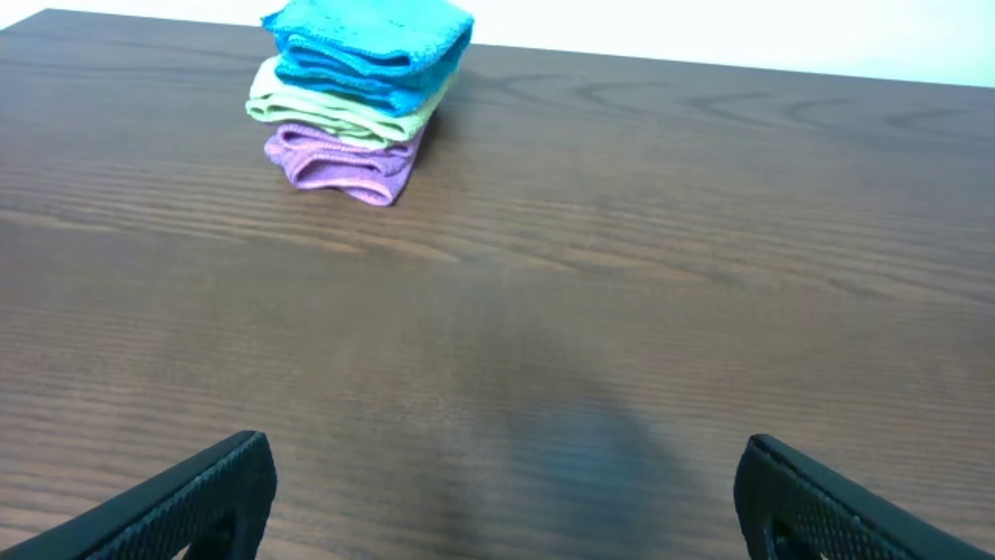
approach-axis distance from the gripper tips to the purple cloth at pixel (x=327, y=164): 11.0 inches
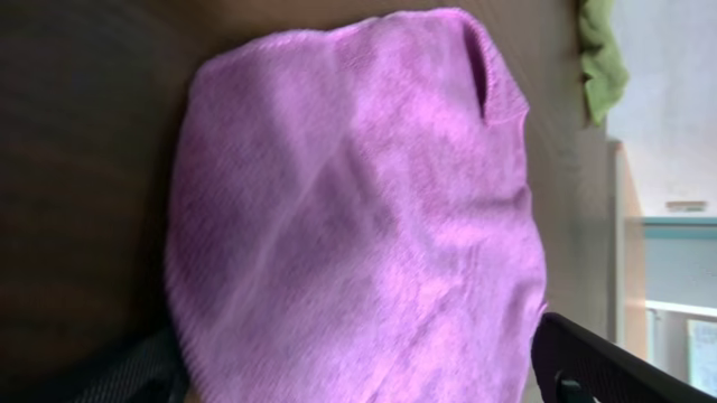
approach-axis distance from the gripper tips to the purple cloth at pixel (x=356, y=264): 2.0 inches
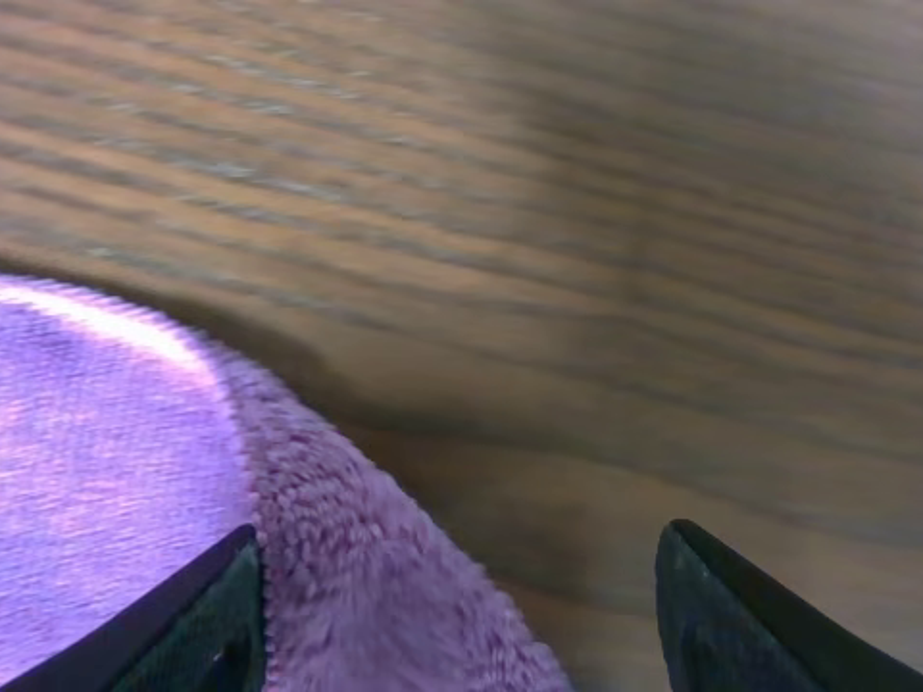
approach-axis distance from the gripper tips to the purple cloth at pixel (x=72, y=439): 0.6 inches
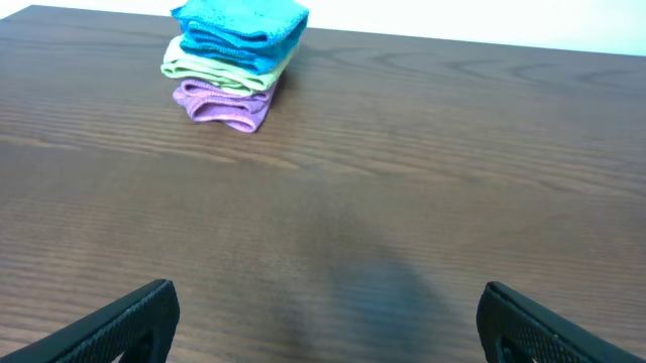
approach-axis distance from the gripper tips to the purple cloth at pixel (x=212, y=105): 11.0 inches
